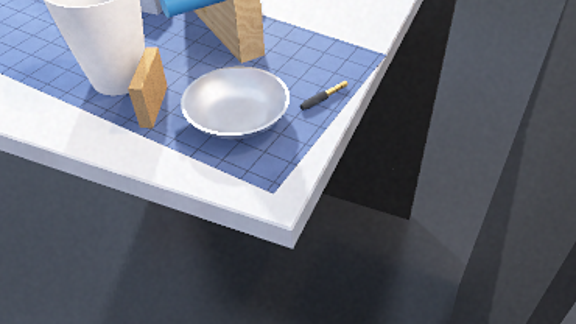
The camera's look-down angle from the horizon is 46°.
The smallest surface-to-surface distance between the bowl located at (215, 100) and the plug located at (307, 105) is 1.8 centimeters.
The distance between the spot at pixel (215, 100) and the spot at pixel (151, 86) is 6.3 centimeters.
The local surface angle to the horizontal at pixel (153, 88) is 90°.
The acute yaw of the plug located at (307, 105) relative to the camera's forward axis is 53°.
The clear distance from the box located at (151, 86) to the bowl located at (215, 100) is 2.8 centimeters.
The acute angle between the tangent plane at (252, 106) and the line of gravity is 88°.
